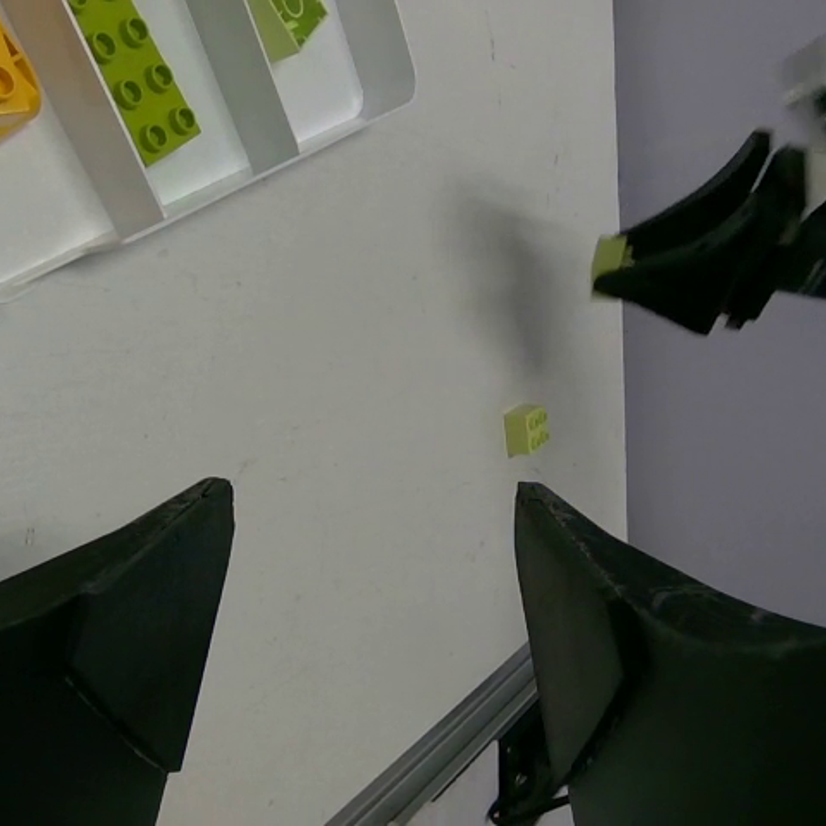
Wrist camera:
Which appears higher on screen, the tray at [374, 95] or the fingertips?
the tray at [374, 95]
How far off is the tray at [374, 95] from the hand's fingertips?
292 millimetres
